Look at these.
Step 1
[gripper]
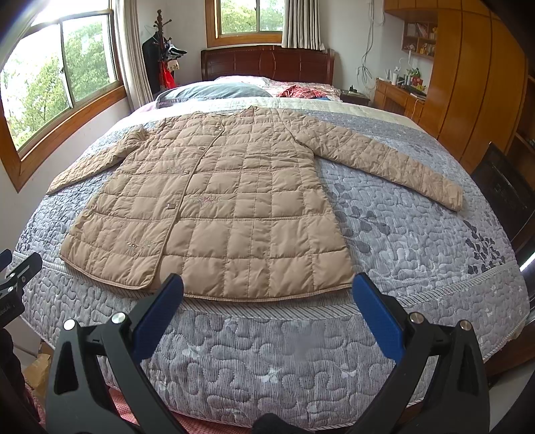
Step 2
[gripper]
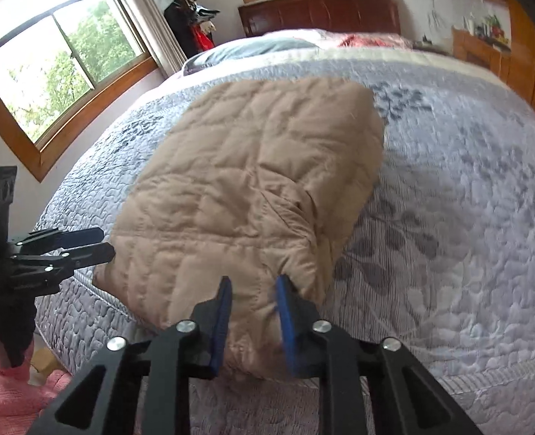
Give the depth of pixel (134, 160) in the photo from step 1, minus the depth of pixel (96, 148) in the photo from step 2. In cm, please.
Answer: -19.3 cm
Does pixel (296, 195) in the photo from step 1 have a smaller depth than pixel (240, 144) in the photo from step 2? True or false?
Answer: False
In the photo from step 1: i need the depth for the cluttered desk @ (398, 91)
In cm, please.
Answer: 182.3 cm
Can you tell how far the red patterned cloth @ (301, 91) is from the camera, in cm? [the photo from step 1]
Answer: 155.3 cm
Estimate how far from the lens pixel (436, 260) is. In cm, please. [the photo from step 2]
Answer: 16.9 cm
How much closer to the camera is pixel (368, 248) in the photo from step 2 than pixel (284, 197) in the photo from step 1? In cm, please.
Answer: 12.5 cm
